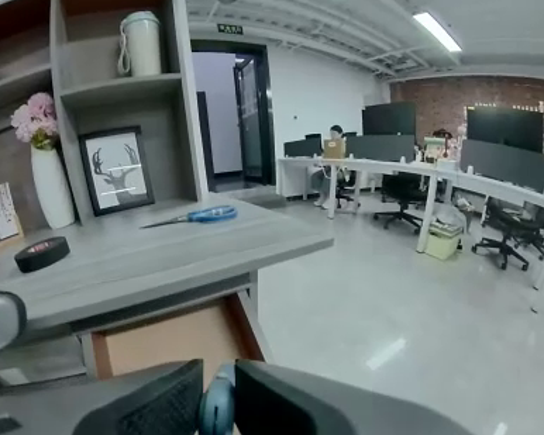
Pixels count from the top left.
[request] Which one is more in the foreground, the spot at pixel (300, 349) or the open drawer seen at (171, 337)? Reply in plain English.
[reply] Comparing the spot at pixel (300, 349) with the open drawer seen at (171, 337), the nearer to the camera is the open drawer seen at (171, 337).
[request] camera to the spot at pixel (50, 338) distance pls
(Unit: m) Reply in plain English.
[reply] Relative to the camera, the spot at pixel (50, 338) sits at a depth of 0.11 m.
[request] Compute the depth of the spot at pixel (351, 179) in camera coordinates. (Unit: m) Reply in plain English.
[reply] The distance from the camera to the spot at pixel (351, 179) is 3.43 m.
